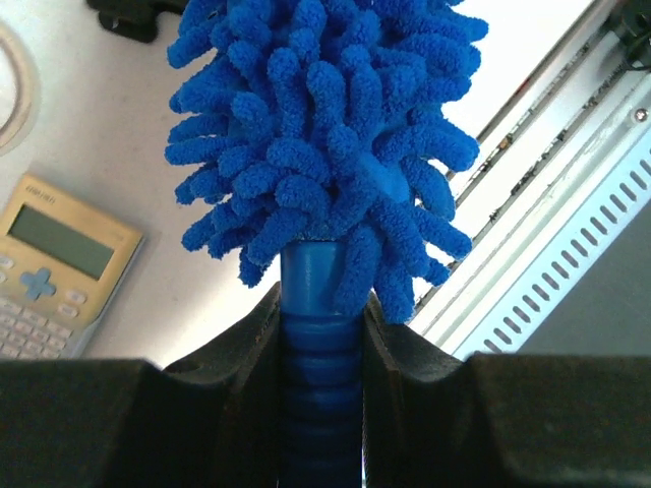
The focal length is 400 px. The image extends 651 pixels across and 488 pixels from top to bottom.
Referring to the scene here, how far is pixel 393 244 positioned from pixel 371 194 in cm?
1.4

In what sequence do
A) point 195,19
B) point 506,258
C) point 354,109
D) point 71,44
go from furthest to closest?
point 506,258 > point 71,44 > point 195,19 > point 354,109

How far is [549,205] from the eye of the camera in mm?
292

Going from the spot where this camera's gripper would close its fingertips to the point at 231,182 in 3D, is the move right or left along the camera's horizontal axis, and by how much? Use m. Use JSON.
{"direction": "left", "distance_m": 0.024}

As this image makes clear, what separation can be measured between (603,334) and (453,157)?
11.40 inches

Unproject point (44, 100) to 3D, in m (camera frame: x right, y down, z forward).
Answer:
(-0.176, -0.090, 0.247)

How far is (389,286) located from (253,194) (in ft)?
0.138

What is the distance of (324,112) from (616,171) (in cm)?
29.4

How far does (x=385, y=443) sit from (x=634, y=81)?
0.337 meters

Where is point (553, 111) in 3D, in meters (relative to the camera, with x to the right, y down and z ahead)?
(0.165, -0.096, 0.286)

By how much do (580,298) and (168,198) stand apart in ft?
1.014

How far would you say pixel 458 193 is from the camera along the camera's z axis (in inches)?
11.20

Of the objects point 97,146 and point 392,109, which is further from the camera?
point 97,146

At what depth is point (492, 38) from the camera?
273 millimetres

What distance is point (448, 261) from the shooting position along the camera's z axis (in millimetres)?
290

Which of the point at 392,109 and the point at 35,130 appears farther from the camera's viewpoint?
the point at 35,130

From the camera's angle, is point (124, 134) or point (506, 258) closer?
point (124, 134)

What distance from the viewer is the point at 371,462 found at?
0.319ft

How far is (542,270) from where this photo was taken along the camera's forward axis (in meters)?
0.297

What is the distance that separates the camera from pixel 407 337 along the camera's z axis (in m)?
0.094

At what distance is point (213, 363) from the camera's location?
7.6 cm

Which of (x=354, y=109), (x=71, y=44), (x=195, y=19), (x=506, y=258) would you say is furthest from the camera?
(x=506, y=258)

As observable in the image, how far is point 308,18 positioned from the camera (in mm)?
97

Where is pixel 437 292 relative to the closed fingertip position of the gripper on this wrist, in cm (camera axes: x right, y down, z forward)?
(8.4, 1.8, 14.2)

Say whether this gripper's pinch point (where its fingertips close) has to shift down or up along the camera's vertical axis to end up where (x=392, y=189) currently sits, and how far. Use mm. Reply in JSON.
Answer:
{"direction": "up", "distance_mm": 32}

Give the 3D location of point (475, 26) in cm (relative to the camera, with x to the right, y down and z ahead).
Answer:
(4.1, -5.9, 10.7)

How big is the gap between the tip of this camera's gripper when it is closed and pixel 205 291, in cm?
14.8
